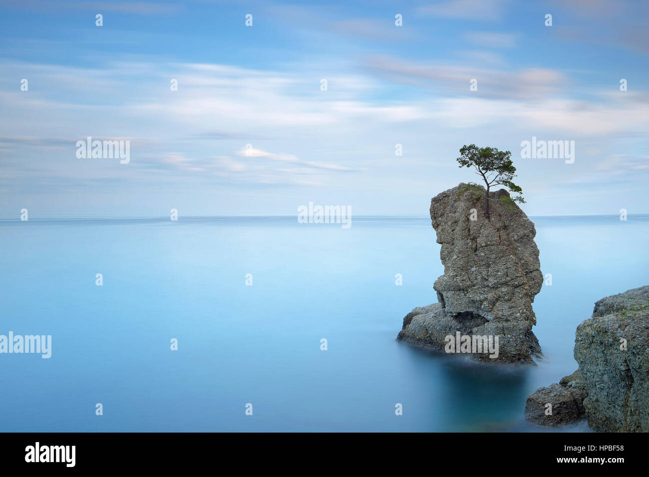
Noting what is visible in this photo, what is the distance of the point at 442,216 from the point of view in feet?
104

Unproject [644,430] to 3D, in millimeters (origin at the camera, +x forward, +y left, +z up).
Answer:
(14734, -9418, -5645)

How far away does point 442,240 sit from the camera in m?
30.7

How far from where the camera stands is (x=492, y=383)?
25328 mm

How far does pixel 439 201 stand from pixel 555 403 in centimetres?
1538

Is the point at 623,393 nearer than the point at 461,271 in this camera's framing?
Yes

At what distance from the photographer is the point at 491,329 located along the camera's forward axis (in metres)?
27.7

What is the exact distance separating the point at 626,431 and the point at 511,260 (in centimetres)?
1309

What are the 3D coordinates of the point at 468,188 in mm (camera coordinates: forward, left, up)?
(29891, -8562, 2993)

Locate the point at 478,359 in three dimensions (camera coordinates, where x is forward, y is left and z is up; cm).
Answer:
(2761, -846, -667)

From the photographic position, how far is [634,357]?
14820mm

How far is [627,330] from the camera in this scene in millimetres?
15188

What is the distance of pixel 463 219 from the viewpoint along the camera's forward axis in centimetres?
2908

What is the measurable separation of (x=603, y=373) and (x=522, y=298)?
11.2 meters

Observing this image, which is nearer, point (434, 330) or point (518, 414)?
point (518, 414)

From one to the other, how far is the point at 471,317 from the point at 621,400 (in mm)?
13054

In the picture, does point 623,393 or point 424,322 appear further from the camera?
point 424,322

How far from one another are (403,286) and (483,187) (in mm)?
32081

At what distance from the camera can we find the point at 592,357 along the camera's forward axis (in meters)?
16.8

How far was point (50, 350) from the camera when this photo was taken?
36000 mm
